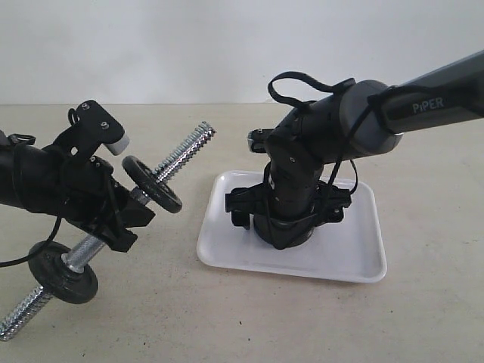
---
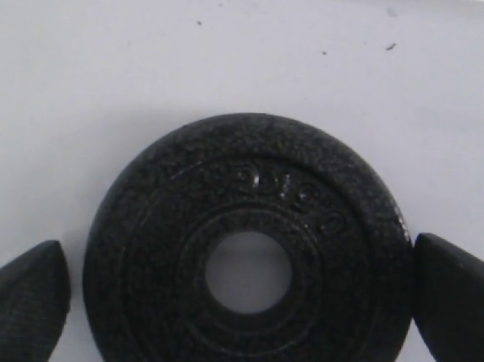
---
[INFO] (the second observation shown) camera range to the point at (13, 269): 10 cm
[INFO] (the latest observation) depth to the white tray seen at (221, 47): 12 cm
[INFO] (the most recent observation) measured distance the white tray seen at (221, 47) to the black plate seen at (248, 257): 6 cm
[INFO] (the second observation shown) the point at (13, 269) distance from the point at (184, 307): 4 cm
